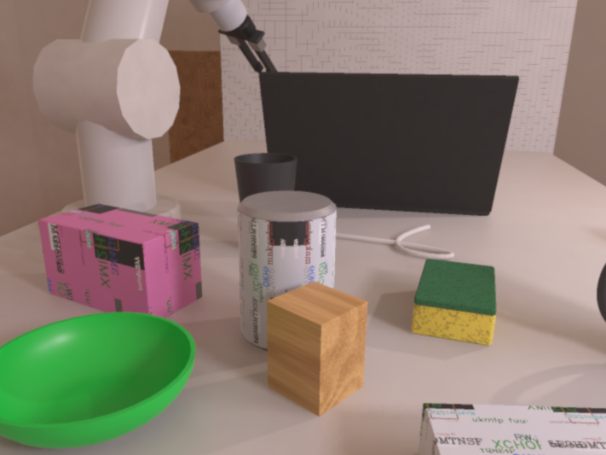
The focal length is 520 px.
I want to know how far the can seen at (x=281, y=251) is from the bowl seen at (x=83, y=379).
Answer: ~15.9 centimeters
I want to know how far point (x=38, y=421) is from the laptop seen at (x=392, y=137).
Answer: ~54.1 centimeters
I want to know how far point (x=28, y=65) is from point (x=74, y=365).
Answer: ~265.0 centimeters
I want to know how far point (x=254, y=198) is from point (x=37, y=242).
Answer: ~36.8 centimeters
I want to know how far point (x=410, y=90) is from point (x=331, y=158).
Answer: ~14.7 centimeters
What's the z-distance of the laptop seen at (x=392, y=137) from the camera?
Answer: It's roughly 70.8 centimeters from the lens.
In terms of depth, which comes first from the camera: point (x=38, y=421) or point (x=254, y=198)?
Answer: Point (x=38, y=421) is closer.
